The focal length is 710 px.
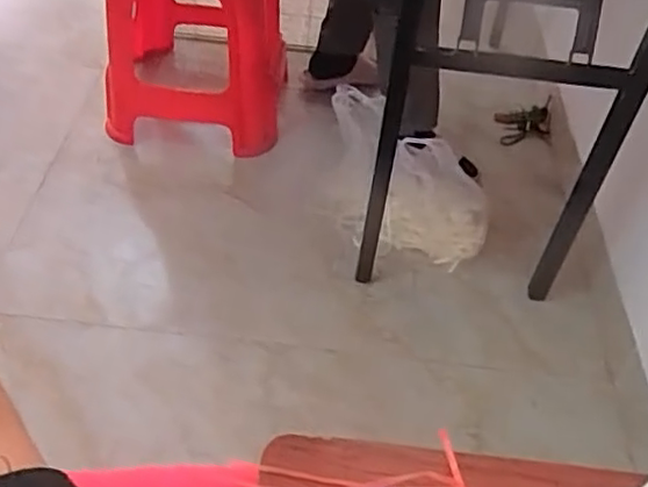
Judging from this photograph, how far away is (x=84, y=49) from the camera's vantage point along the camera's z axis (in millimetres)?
1810

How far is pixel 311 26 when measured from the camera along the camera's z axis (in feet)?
6.439

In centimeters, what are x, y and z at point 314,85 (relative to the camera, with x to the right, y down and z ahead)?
(-2.5, -40.7, 181.4)

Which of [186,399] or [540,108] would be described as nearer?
[186,399]

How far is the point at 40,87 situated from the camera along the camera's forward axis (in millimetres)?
1758

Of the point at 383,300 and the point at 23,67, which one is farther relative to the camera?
the point at 23,67

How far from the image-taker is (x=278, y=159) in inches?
64.79

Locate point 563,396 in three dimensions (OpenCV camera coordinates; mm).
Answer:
(414, 264, 1253)

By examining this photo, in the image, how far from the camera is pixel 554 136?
5.966 feet

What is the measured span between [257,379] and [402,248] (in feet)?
1.380

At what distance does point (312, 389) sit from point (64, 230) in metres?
0.621

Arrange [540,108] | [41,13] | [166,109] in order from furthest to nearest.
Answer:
[41,13] → [540,108] → [166,109]

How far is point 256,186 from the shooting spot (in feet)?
5.169

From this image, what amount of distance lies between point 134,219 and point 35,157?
0.365m

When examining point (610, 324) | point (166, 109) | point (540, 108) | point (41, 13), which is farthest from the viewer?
point (41, 13)

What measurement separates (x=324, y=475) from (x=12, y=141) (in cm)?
140.9

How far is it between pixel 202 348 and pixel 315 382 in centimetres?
20.7

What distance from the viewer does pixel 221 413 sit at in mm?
1184

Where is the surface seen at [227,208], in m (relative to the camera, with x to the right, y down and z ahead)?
(-0.207, -0.075, 1.515)

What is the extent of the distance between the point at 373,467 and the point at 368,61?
147.9 centimetres

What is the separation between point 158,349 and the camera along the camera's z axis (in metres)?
1.260

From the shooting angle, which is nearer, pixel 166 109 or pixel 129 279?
pixel 129 279

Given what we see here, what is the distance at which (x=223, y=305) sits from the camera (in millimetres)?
1329
